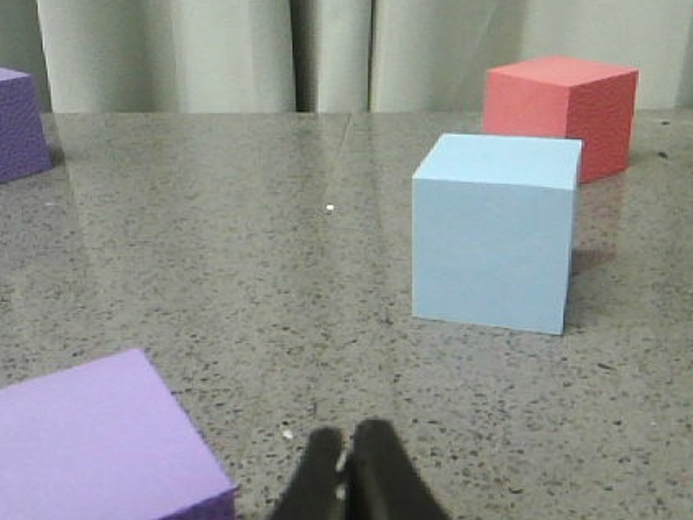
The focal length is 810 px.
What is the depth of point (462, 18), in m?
0.607
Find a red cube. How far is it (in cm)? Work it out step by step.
Pixel: (564, 109)
Edge pixels: (484, 105), (633, 129)
Span in pixels = sqrt((633 - 484)^2 + (129 - 105)^2) = 151 px
Actual span: about 8.7 cm
Distance = focal length * actual span / span in pixels = 810 * 8.7 / 151 = 46.7 cm
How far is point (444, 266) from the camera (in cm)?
31.8
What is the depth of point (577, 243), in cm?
39.2
